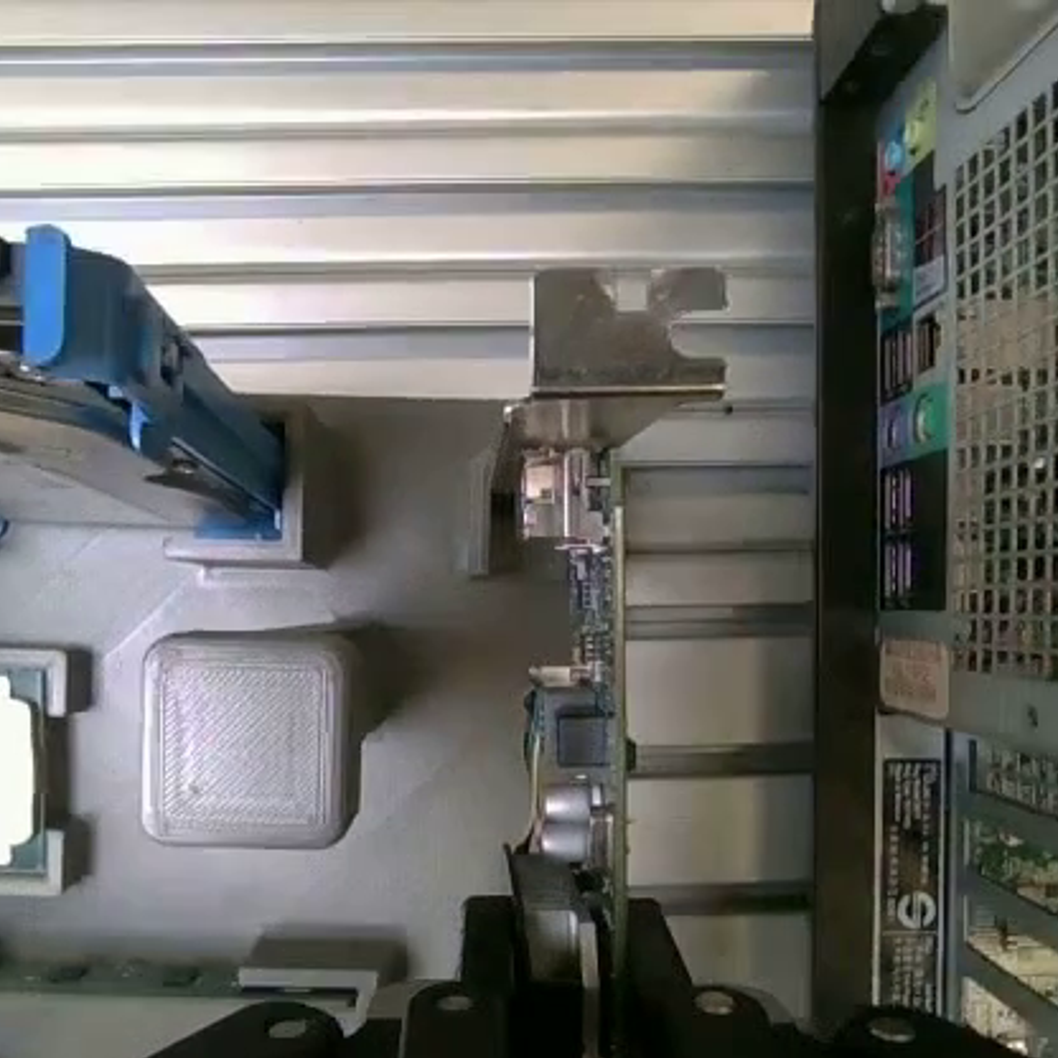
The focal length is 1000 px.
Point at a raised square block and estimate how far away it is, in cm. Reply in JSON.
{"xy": [247, 738], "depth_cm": 13.2}
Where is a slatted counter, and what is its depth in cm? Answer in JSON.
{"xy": [311, 153], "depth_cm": 27.9}
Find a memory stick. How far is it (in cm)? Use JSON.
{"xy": [108, 972], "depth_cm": 26.5}
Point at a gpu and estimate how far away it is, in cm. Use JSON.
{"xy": [586, 726], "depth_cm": 14.5}
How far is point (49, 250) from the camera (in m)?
0.111
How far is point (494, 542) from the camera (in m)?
0.241
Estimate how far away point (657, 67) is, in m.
0.278
